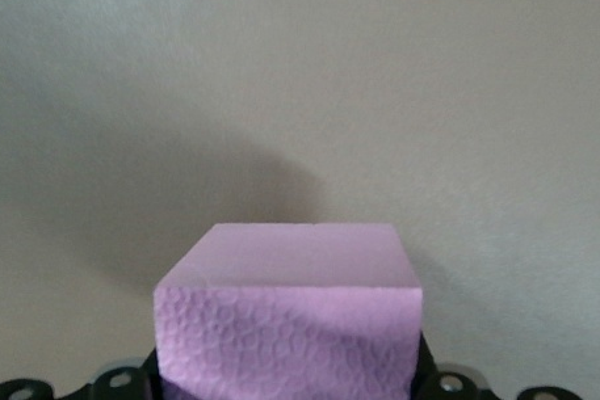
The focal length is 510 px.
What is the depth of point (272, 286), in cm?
11.4
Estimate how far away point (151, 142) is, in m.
0.22
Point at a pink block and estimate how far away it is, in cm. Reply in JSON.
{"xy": [288, 324], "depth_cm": 11.5}
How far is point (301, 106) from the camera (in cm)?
22.1
